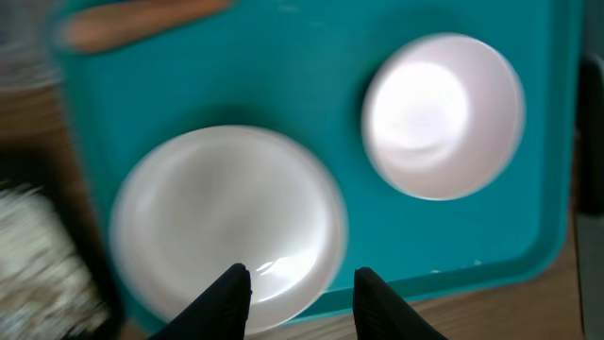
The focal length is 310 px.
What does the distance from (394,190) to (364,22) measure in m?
0.146

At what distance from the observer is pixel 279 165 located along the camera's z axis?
0.260 m

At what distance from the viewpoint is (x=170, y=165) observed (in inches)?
9.76

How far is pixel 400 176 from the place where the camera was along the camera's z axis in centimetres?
26.3

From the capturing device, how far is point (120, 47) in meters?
0.232

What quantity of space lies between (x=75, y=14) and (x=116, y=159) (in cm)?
10.6

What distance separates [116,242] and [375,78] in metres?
0.253

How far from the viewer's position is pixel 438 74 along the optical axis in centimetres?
25.8

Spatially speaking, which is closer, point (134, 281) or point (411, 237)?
point (134, 281)

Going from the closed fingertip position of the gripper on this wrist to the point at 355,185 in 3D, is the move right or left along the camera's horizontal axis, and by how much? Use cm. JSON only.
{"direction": "right", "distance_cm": 4.8}

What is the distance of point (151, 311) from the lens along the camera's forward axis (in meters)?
0.269

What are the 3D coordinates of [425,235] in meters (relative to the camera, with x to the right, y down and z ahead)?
(0.118, 0.062, 0.295)

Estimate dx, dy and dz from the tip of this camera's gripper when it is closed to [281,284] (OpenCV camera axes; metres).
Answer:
(-0.019, 0.072, 0.190)

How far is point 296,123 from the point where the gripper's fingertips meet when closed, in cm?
17.9

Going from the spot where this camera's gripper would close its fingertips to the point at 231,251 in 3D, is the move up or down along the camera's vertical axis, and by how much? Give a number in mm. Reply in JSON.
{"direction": "down", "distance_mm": 38}

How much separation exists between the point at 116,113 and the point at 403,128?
23.6 centimetres

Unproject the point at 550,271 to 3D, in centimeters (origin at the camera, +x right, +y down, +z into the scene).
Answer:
(26.2, 10.6, 32.1)

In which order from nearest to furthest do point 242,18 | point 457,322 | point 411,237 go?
point 242,18, point 411,237, point 457,322

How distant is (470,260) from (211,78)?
29.8cm

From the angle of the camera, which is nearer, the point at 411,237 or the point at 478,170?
the point at 478,170

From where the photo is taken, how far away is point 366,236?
28.9 cm

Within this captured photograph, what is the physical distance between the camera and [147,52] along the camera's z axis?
0.234m

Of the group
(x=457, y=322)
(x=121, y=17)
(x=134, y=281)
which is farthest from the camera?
(x=457, y=322)

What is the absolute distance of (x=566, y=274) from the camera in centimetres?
32.4

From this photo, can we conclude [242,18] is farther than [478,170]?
No

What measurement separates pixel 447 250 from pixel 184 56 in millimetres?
296

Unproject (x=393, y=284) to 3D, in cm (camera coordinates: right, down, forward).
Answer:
(8.9, 11.2, 30.1)
